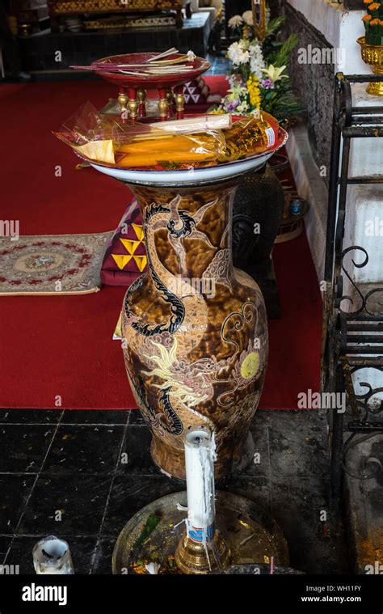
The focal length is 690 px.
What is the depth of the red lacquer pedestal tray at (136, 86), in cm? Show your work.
Endpoints: (78, 69), (196, 56)
Real size ≈ 33.9 cm
Size in pixels = √((196 − 78)² + (69 − 56)²) = 119 px
Distance from the camera = focal length × real size ÷ size in pixels = 690 × 33.9 ÷ 119 = 196.6 cm
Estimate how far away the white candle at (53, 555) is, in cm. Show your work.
Endpoints: (32, 555), (71, 555)
Real size ≈ 6.7 cm
Size in pixels = 71 − 32 = 39 px
Distance from the camera = focal length × real size ÷ size in pixels = 690 × 6.7 ÷ 39 = 118.5 cm
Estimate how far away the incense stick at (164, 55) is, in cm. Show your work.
Endpoints: (145, 62), (177, 49)
Real size ≈ 10.4 cm
Size in pixels = √((177 − 145)² + (62 − 49)²) = 35 px
Distance from the camera = focal length × real size ÷ size in pixels = 690 × 10.4 ÷ 35 = 205.0 cm
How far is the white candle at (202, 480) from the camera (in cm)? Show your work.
Endpoints: (199, 429), (202, 545)
Real size ≈ 24.0 cm
Size in pixels = √((202 − 199)² + (545 − 429)²) = 116 px
Distance from the camera = focal length × real size ÷ size in pixels = 690 × 24.0 ÷ 116 = 142.8 cm
